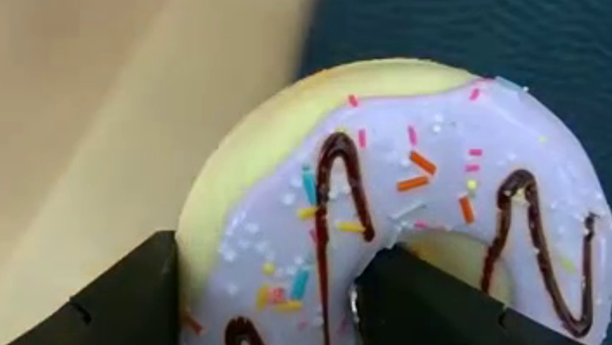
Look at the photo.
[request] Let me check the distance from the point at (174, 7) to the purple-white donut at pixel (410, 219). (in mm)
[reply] 97 mm.
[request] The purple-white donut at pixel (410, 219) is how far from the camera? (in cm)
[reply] 9.4 cm.
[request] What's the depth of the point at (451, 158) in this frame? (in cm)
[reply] 9.5 cm.
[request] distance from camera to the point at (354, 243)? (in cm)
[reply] 9.1 cm.
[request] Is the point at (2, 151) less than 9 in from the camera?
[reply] Yes.
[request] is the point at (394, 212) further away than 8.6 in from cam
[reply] No.
